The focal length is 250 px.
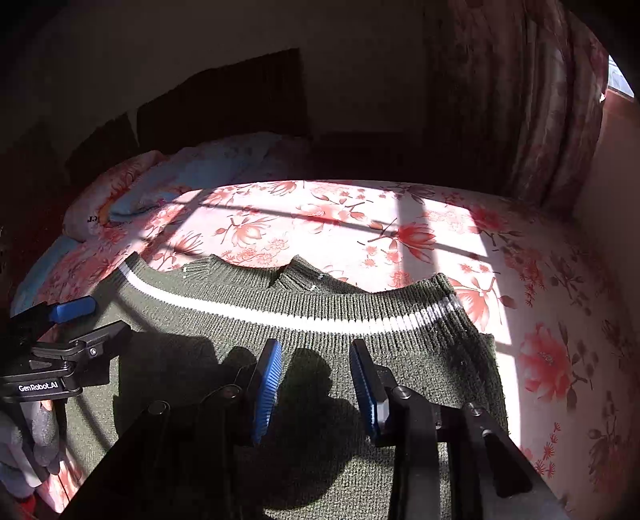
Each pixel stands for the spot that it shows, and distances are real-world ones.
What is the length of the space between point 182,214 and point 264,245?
0.218m

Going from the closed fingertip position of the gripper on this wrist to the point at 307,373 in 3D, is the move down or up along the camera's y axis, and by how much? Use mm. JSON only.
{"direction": "down", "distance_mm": 21}

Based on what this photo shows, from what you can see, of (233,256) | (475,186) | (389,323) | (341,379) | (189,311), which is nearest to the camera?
(341,379)

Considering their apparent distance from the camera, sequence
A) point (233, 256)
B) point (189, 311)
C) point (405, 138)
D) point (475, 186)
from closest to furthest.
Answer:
point (189, 311) < point (233, 256) < point (475, 186) < point (405, 138)

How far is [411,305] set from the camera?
0.166 metres

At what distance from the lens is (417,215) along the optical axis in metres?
0.294

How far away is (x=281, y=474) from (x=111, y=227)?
123.1cm

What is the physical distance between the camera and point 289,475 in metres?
0.094

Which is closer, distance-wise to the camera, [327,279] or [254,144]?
[327,279]

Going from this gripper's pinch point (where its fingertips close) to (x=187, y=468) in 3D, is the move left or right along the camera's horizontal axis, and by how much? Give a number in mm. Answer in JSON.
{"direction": "left", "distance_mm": 34}

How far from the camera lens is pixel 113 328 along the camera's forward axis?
0.132 metres

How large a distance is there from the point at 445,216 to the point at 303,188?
0.220m

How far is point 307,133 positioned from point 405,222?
57.17 inches

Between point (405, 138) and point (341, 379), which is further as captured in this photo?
point (405, 138)

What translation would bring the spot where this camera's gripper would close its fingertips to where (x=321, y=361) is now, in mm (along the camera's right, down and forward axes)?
(3, 16, 22)

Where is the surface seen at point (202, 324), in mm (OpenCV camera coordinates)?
(-92, 38, 185)

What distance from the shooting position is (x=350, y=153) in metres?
1.274

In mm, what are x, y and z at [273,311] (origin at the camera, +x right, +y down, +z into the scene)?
(-32, 25, 188)

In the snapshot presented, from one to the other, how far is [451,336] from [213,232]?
315mm

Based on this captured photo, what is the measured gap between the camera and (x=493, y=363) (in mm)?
114

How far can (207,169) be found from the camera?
33.11 inches

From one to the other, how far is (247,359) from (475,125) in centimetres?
90.9

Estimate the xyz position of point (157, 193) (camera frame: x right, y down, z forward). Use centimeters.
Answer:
(-55.7, -30.0, 70.7)

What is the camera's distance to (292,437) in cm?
10.7

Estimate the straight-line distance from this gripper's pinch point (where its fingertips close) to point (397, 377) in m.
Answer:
0.055

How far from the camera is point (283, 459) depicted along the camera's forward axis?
99 millimetres

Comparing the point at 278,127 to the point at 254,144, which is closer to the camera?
the point at 254,144
